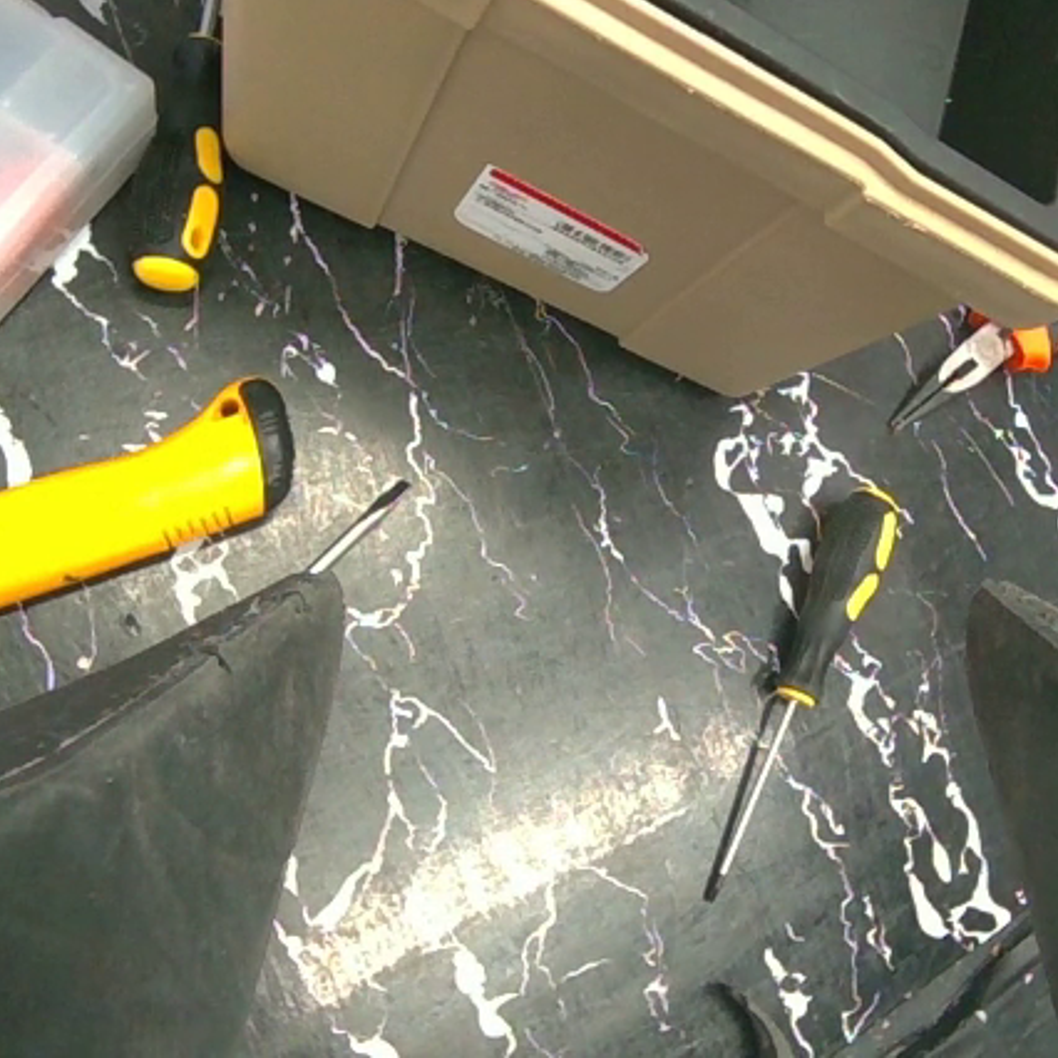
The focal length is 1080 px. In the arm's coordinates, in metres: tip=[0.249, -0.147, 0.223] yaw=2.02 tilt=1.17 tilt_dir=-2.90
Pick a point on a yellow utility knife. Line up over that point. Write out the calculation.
Yellow utility knife: pixel (95, 517)
Where the gripper would land: (360, 678)
Error right in the image ≈ -0.079 m
Error up in the image ≈ 0.039 m
Image right, in the arm's axes = (cos(yaw), sin(yaw)) = (cos(2.02), sin(2.02)) = (-0.434, 0.901)
Image up, in the arm's axes = (-sin(yaw), cos(yaw)) = (-0.901, -0.434)
Move = error right × image right + error up × image up = -0.079 × (-0.434, 0.901) + 0.039 × (-0.901, -0.434) = (-0.001, -0.088) m
Target = tip + move = (0.249, -0.147) + (-0.001, -0.088) = (0.248, -0.235) m
Distance to move = √((-0.001)² + (-0.088)²) = 0.088 m
Lined up before the move (within 0.02 m)? 0.088 ≥ 0.02, so no
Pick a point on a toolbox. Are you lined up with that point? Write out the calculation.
Toolbox: pixel (798, 152)
Where the gripper would land: (360, 678)
Error right in the image ≈ 0.052 m
Error up in the image ≈ 0.103 m
Image right, in the arm's axes = (cos(yaw), sin(yaw)) = (cos(2.02), sin(2.02)) = (-0.434, 0.901)
Image up, in the arm's axes = (-sin(yaw), cos(yaw)) = (-0.901, -0.434)
Move = error right × image right + error up × image up = 0.052 × (-0.434, 0.901) + 0.103 × (-0.901, -0.434) = (-0.115, 0.002) m
Target = tip + move = (0.249, -0.147) + (-0.115, 0.002) = (0.134, -0.145) m
Distance to move = √((-0.115)² + 0.002²) = 0.115 m
Lined up (within 0.02 m)? 0.115 ≥ 0.02, so no
